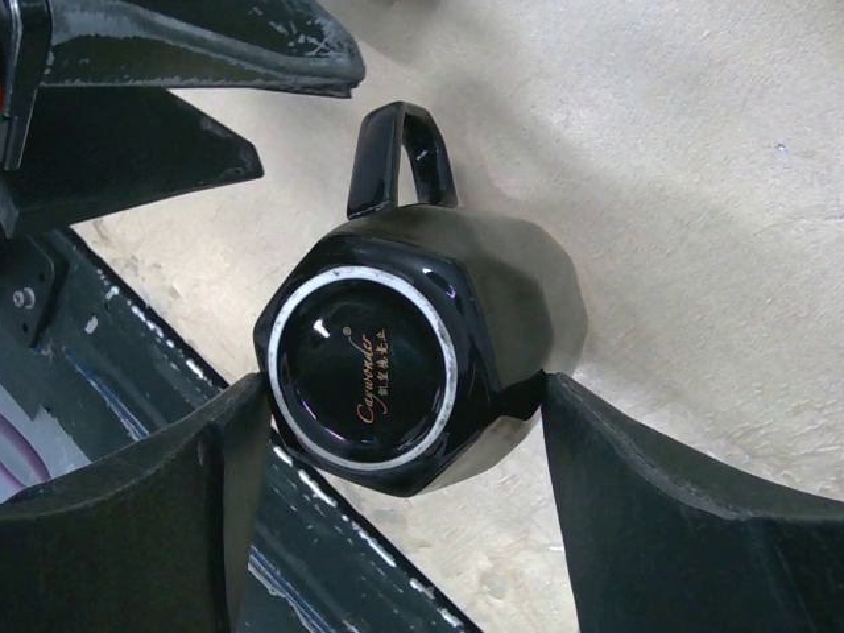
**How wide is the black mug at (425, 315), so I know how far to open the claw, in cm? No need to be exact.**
I'd put it at 6 centimeters.

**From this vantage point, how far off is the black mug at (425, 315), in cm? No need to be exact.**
The black mug at (425, 315) sits about 12 centimeters away.

